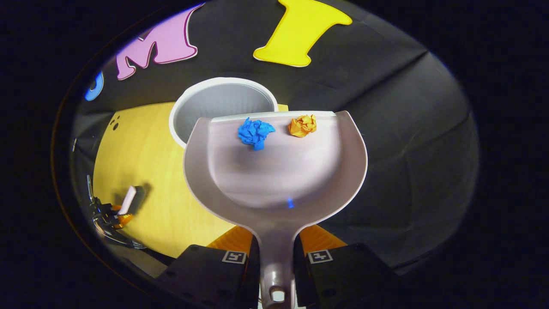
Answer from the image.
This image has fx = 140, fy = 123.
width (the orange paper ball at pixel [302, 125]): 36 millimeters
